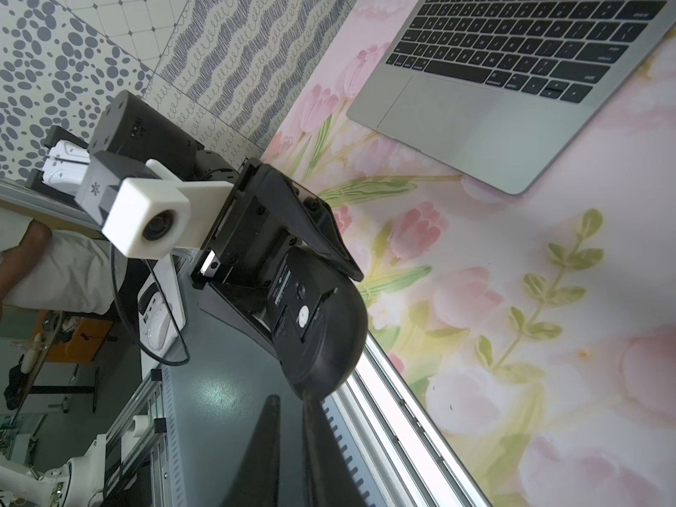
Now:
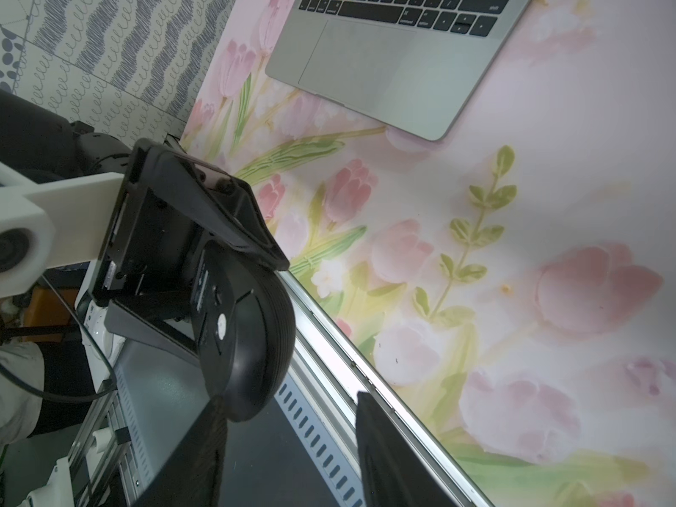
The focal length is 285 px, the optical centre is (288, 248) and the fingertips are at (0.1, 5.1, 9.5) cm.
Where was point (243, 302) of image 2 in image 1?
[329, 297]
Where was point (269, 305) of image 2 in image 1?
[348, 306]
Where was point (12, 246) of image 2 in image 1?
[163, 223]
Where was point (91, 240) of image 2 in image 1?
[200, 232]
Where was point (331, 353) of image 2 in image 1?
[379, 385]
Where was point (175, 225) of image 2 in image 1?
[264, 231]
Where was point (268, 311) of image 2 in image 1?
[347, 311]
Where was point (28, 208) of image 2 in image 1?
[180, 197]
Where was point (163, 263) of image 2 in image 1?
[247, 262]
